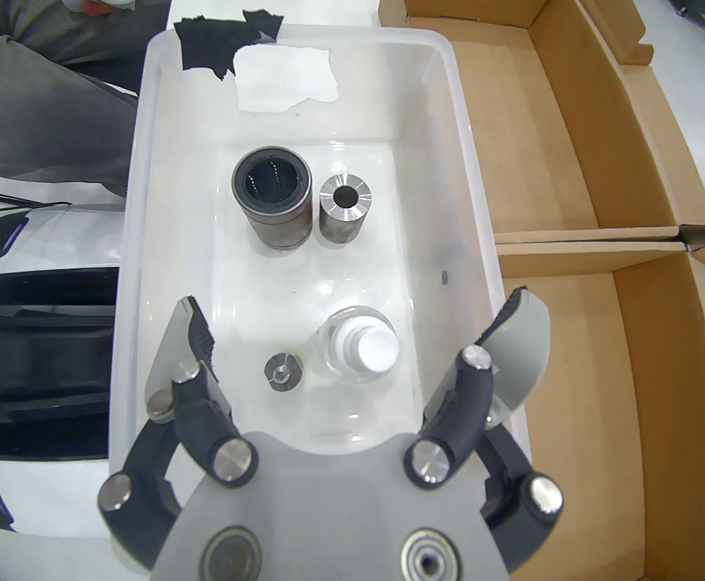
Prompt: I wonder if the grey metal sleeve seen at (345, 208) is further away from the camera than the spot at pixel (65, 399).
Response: No.

